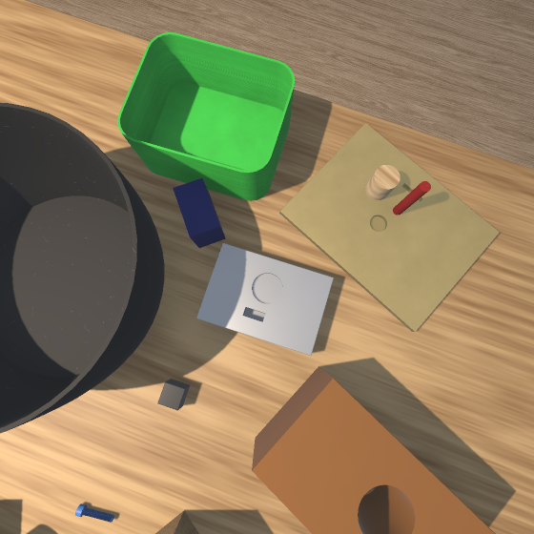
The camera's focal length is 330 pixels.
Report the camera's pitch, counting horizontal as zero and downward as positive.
80°
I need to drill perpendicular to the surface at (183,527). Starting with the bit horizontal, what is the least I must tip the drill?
0°
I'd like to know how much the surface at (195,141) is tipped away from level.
0°
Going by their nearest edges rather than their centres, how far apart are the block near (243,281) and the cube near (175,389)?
0.065m
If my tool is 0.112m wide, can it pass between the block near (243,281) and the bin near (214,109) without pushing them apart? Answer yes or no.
No
